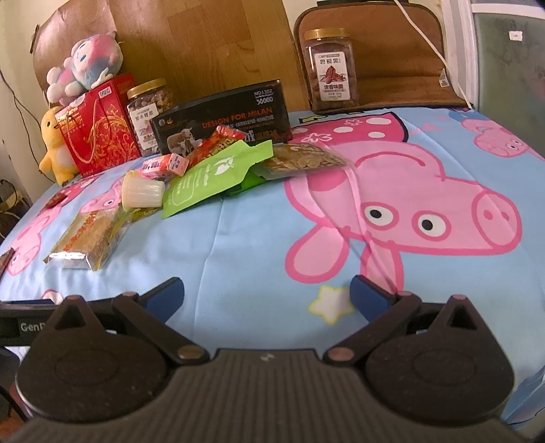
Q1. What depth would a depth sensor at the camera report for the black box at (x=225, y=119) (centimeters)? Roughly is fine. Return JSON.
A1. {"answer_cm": 33}

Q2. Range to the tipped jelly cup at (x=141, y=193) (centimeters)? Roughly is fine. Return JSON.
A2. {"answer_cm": 25}

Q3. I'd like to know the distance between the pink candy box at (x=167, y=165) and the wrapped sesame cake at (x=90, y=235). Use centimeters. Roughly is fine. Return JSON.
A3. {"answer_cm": 12}

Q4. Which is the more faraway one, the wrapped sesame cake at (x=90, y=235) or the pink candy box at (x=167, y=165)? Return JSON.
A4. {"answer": "pink candy box"}

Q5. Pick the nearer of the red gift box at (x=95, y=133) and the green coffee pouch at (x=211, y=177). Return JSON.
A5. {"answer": "green coffee pouch"}

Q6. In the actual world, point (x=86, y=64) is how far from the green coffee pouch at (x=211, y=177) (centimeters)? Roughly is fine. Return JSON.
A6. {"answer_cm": 48}

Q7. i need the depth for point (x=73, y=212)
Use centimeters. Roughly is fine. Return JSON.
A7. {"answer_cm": 34}

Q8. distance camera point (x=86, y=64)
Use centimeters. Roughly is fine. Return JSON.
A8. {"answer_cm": 38}

